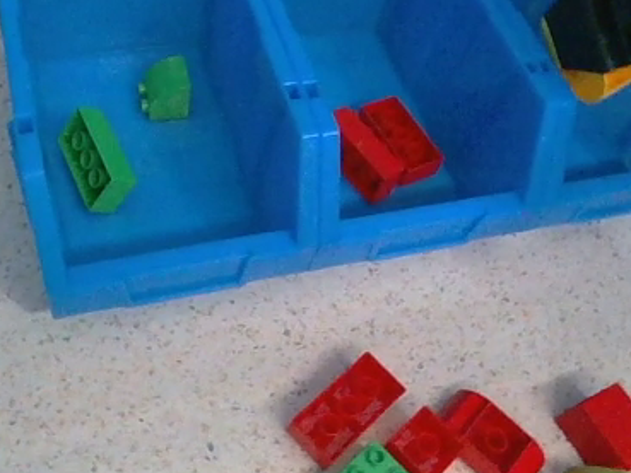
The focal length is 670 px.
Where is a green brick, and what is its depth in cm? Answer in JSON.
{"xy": [166, 89], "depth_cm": 46.2}
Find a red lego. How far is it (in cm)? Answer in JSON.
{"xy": [337, 417], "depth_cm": 37.1}
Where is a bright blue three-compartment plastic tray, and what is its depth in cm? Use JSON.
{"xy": [303, 7], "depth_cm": 51.9}
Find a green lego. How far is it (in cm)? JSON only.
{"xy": [89, 147], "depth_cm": 43.0}
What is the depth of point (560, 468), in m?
0.393
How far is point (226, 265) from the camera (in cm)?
37.8
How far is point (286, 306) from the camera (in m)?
0.423
